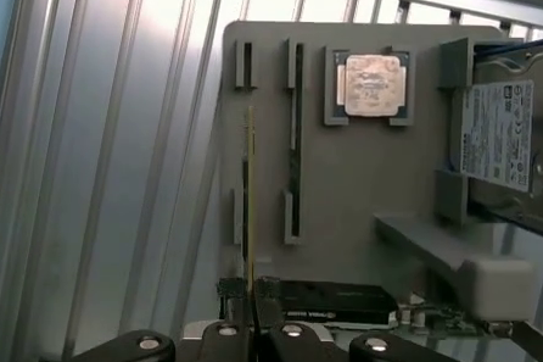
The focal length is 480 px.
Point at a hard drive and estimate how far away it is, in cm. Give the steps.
Location: (528, 124)
Edge pixels: (528, 43), (528, 228)
Span in pixels = 228 − 43 = 185 px
Physical span ≈ 10.4 cm
Depth = focal length × physical span / span in pixels = 480 × 10.4 / 185 = 27.0 cm
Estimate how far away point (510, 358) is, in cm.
37.4
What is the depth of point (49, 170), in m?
0.362
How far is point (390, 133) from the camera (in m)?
0.355
